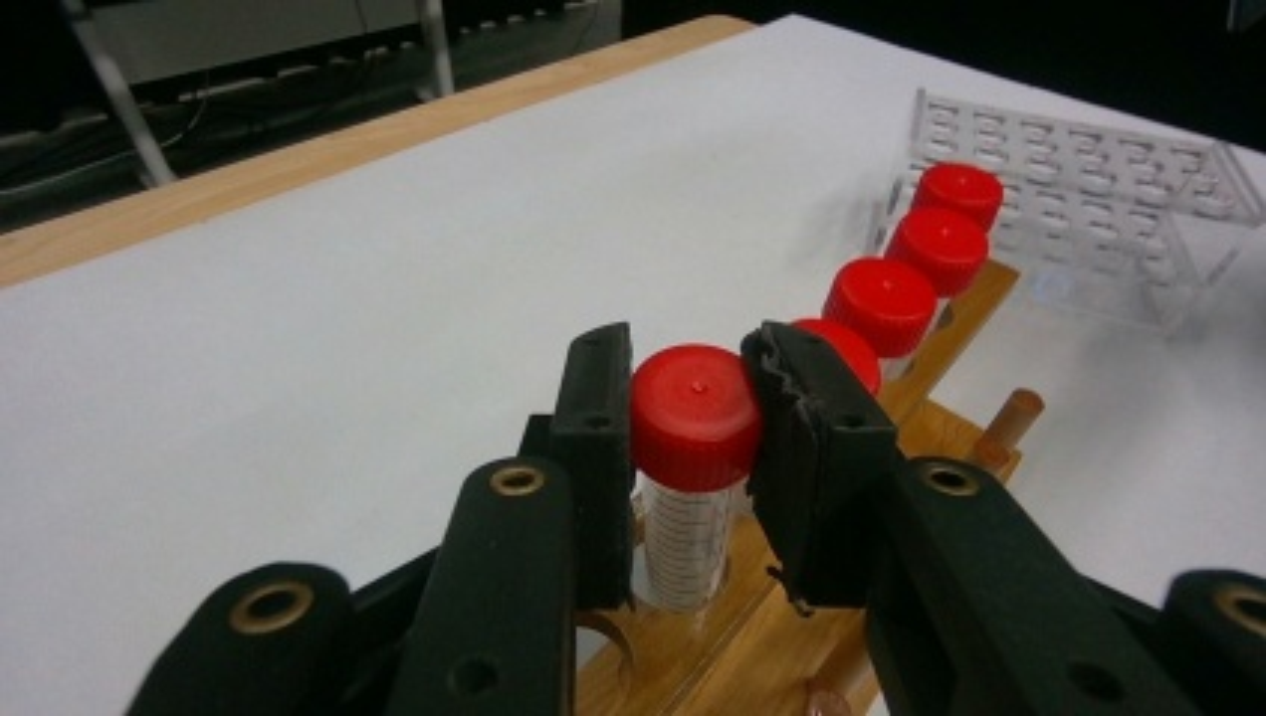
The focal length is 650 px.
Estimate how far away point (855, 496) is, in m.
0.074
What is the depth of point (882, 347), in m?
0.129
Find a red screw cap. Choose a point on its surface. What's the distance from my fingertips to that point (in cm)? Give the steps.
Where the fingertips would meet: at (688, 401), depth ≈ 11.4 cm
Red screw cap: at (939, 246), depth ≈ 14.6 cm
Ahead = object depth − fingertip depth = 14.6 − 11.4 = 3.2 cm
Right of the fingertips ≈ 6.0 cm
Down from the fingertips ≈ -3.3 cm
Straight-line distance = √(ahead² + right² + down²) = √(3.2² + 6.0² + (-3.3)²) = 7.6 cm
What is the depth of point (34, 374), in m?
0.282
